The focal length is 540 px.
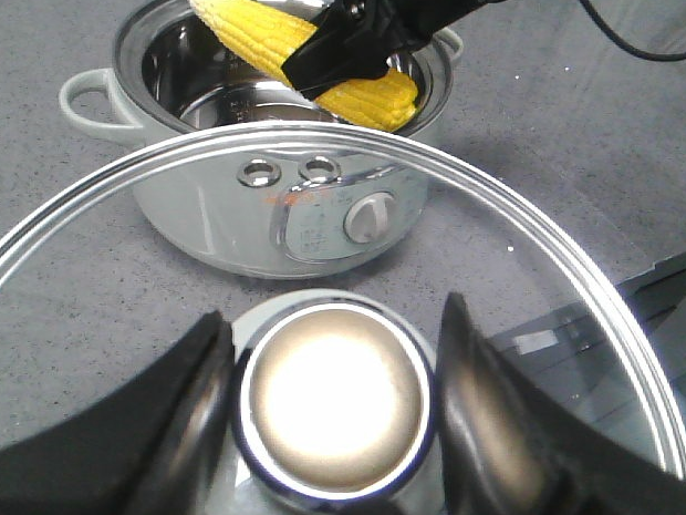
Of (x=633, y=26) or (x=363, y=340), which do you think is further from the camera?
(x=633, y=26)

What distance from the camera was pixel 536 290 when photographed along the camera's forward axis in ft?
1.450

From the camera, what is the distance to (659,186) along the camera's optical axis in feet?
1.786

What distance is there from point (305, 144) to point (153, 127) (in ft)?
0.577

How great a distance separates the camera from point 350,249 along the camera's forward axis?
372 millimetres

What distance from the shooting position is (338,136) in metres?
0.192

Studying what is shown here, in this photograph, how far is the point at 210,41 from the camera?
1.486 feet

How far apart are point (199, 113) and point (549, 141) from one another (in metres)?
0.362

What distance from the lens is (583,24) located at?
2.554 feet

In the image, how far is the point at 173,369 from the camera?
0.092 meters

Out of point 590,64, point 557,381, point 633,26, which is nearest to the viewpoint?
point 557,381

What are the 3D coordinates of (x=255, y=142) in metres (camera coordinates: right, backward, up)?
(-0.030, -0.184, 0.039)

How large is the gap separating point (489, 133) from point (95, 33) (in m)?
0.466

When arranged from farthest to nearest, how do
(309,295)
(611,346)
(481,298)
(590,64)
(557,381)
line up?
(590,64) > (481,298) > (557,381) > (611,346) > (309,295)

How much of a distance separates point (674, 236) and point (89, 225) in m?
0.510

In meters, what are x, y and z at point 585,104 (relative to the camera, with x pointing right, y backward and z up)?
(0.285, -0.634, 0.180)

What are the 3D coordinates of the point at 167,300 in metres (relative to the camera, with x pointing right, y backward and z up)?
(-0.128, -0.399, -0.031)

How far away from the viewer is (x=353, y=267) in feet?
1.427

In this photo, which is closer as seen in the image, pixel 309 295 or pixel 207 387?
pixel 207 387

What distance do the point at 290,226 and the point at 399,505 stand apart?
261 mm

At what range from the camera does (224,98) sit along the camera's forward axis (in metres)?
0.491

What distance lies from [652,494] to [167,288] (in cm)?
38.0

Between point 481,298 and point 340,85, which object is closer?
point 340,85
